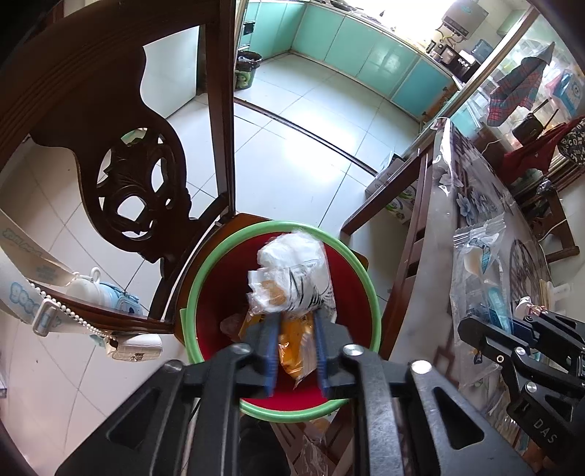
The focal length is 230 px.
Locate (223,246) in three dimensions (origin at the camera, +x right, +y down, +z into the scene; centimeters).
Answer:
(-8.1, -0.1, 25.7)

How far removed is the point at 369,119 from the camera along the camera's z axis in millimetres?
1662

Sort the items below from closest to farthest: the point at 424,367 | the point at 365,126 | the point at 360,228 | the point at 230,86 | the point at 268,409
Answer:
the point at 424,367 < the point at 268,409 < the point at 230,86 < the point at 360,228 < the point at 365,126

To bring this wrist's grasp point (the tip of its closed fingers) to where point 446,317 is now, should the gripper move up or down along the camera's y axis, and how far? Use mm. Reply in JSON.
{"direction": "down", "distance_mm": 50}

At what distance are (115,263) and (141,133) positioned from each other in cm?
88.5

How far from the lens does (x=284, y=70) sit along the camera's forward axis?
66.09 inches

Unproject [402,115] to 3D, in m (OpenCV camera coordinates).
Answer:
(1.187, -1.423, 1.930)

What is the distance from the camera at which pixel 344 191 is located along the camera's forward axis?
1.24 m

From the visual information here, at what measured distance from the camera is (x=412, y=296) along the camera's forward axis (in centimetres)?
25.1

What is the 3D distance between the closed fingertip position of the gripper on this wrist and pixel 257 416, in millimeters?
165

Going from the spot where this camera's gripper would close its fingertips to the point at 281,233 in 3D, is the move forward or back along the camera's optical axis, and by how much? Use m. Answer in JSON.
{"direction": "forward", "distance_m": 0.162}

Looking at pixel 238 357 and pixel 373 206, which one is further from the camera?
pixel 373 206

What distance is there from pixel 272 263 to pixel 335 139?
1.53 metres

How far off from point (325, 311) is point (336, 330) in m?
0.02

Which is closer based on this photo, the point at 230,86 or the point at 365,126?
the point at 230,86

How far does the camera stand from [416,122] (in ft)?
6.45

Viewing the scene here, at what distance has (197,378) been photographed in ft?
0.21

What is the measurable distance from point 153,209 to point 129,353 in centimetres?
23.3

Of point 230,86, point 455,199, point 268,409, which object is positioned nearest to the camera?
point 268,409

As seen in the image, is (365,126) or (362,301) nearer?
(362,301)

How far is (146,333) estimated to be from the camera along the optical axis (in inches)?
12.21

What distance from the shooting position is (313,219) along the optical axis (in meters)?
1.12

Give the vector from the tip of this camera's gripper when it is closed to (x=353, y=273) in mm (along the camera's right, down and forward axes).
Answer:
(83, 2, 170)

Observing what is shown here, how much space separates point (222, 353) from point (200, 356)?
0.17 meters

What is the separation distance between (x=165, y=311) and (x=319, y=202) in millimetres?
940

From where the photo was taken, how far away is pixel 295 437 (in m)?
0.30

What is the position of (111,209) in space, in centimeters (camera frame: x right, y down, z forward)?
(-20.5, -4.2, 19.1)
